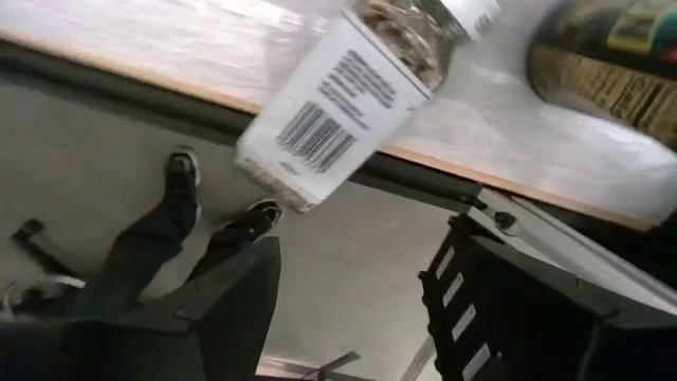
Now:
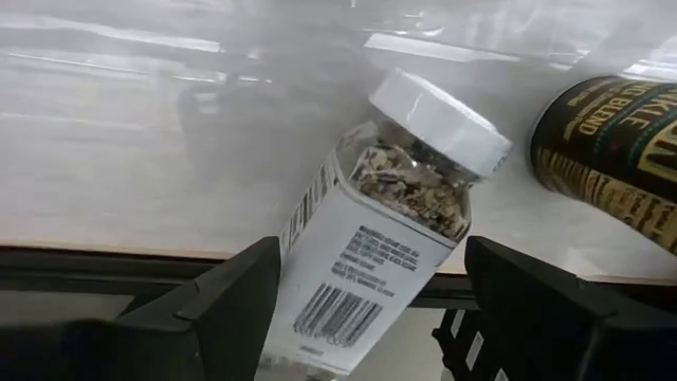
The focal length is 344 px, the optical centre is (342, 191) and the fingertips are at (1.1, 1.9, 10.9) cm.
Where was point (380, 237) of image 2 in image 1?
[364, 66]
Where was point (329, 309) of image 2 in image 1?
[309, 129]
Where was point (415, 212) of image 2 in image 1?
[400, 54]
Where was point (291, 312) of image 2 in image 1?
[277, 124]
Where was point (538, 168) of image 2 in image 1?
[532, 72]
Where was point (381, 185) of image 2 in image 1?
[378, 20]
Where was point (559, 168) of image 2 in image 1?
[546, 62]
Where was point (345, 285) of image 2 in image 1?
[327, 107]
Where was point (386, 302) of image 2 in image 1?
[360, 134]
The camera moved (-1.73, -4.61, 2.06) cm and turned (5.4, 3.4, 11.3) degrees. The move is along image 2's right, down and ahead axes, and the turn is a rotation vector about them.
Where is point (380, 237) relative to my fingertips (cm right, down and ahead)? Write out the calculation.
Same point in image 1: (364, 66)
Lens distortion: small
Corrected for the turn = (364, 66) rotated by (-5.4, -3.4, -11.3) degrees = (322, 102)
Parallax in y = 102 - 237 = -135 px
Pixels from centre = 102 - 191 = -89 px
Depth = (focal length · move down - pixels from centre · move ahead) / parallax = (344 · (-4.61) - (-89) · 2.06) / (-135) = (-1585.84 - (-183.34)) / (-135) = -1402.5 / (-135) = 10.4 cm
Right of the camera = (x - centre x) · depth / focal length = (380 - 342) · 10.4 / 344 = 1.1 cm
Down from the camera = (y - centre y) · depth / focal length = (237 - 191) · 10.4 / 344 = 1.4 cm
Offset = (right, down, depth) - fingertips = (1.1, 1.4, 10.4) - (1.1, 1.9, 10.9) = (0.0, -0.5, -0.5) cm
Between the fingers? yes
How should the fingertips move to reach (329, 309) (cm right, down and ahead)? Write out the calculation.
Same point in image 1: (309, 129)
Lens distortion: small
Corrected for the turn = (309, 129) rotated by (-5.4, -3.4, -11.3) degrees = (281, 171)
Parallax in y = 171 - 309 = -138 px
Pixels from centre = 171 - 191 = -20 px
Depth = (focal length · move down - pixels from centre · move ahead) / parallax = (344 · (-4.61) - (-20) · 2.06) / (-138) = (-1585.84 - (-41.2)) / (-138) = -1544.64 / (-138) = 11.2 cm
Right of the camera = (x - centre x) · depth / focal length = (329 - 342) · 11.2 / 344 = -0.4 cm
Down from the camera = (y - centre y) · depth / focal length = (309 - 191) · 11.2 / 344 = 3.8 cm
Offset = (right, down, depth) - fingertips = (-0.4, 3.8, 11.2) - (1.1, 1.9, 10.9) = (-1.5, 1.9, 0.3) cm
Between the fingers? no
